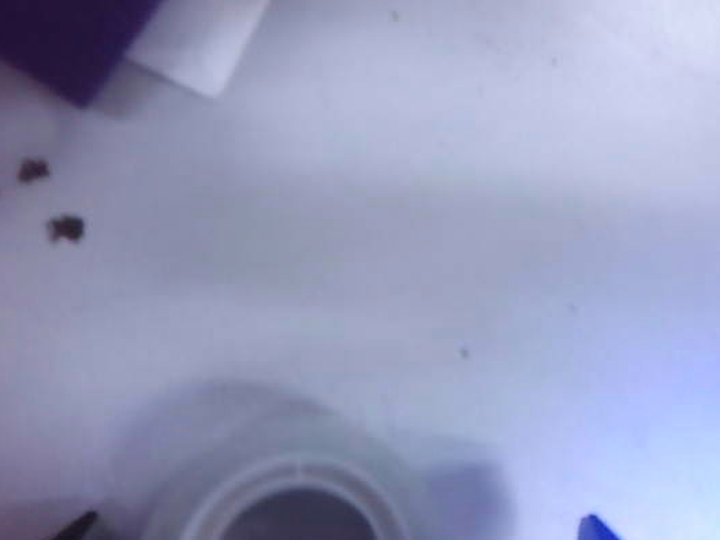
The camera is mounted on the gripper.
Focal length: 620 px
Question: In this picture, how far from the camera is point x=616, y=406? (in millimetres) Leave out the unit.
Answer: 121

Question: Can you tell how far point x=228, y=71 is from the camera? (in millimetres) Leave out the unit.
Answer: 120

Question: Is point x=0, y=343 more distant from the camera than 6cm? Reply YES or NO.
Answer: YES

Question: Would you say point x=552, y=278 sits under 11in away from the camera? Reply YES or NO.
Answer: YES

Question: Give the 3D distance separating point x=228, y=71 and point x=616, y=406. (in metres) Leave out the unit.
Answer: 0.100

